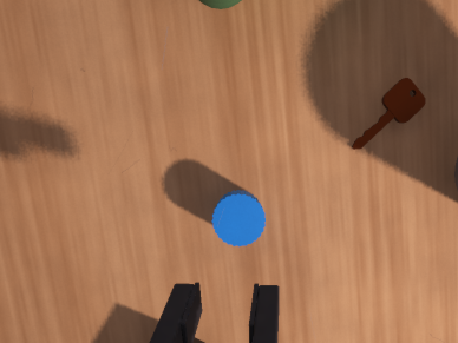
how far is the cap at pixel <239, 218> away from the gripper tips 0.072 m.
Is the key at pixel <396, 109> further left than the gripper is? Nope.
How far away does the key at pixel <396, 109> sit from the point where this was shot? 0.245 m.
How close are the fingertips to the spot at <256, 277>, distance-wise? 0.103 m.
